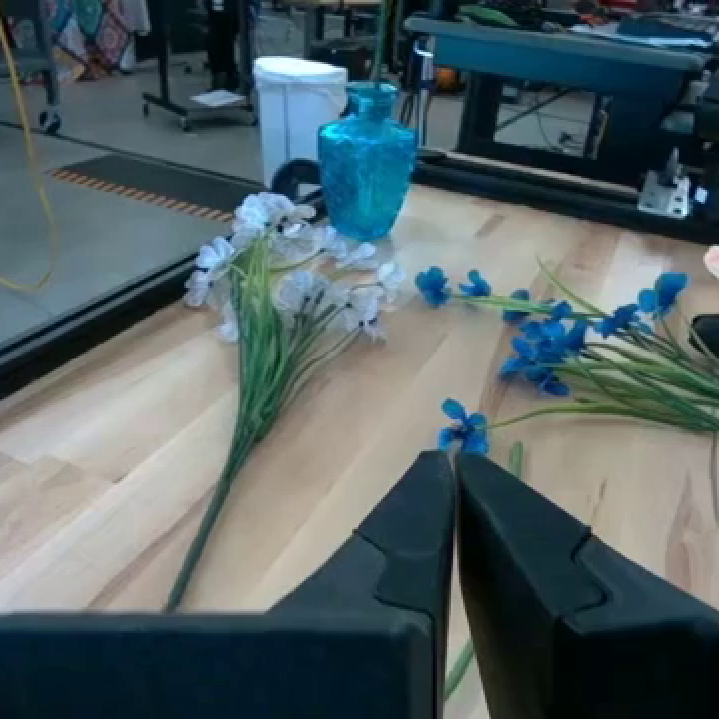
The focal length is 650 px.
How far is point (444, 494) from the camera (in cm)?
8.7
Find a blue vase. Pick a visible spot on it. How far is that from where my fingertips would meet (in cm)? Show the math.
Where the fingertips would meet: pixel (455, 478), depth: about 11.0 cm
Blue vase: pixel (364, 140), depth: about 54.3 cm
Ahead = object depth - fingertip depth = 54.3 - 11.0 = 43.3 cm
Right of the fingertips: about -3.6 cm
Down from the fingertips: about -20.8 cm
Straight-line distance = sqrt(ahead^2 + right^2 + down^2) = sqrt(43.3^2 + (-3.6)^2 + (-20.8)^2) = 48.2 cm
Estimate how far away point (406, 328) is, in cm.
45.4
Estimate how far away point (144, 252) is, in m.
2.597
